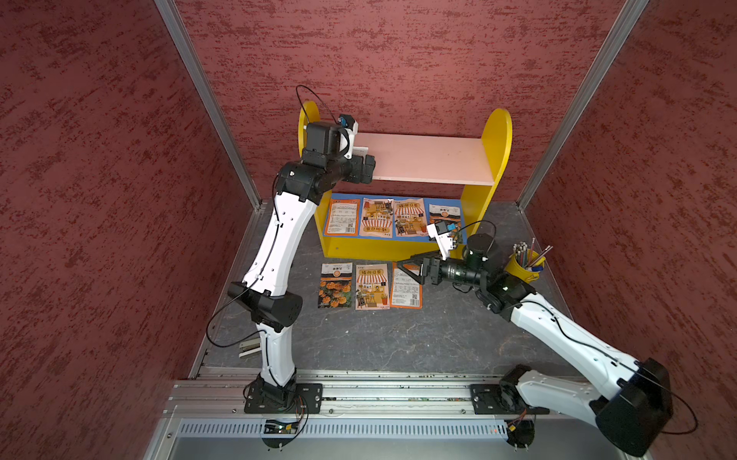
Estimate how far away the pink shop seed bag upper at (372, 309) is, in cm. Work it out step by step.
Edge pixels: (354, 309), (389, 309)
Actual span ≈ 11.5 cm
Span in the image = 389 − 354 = 35 px
Focal length ≈ 280 px
Distance from the camera = focal length × actual span ÷ span in the image = 280 × 11.5 ÷ 35 = 92.0 cm
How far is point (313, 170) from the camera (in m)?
0.509
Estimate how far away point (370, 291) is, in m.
0.961
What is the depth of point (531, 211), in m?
1.223
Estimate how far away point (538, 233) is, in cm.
116.1
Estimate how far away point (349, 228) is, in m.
0.948
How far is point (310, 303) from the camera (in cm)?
93.3
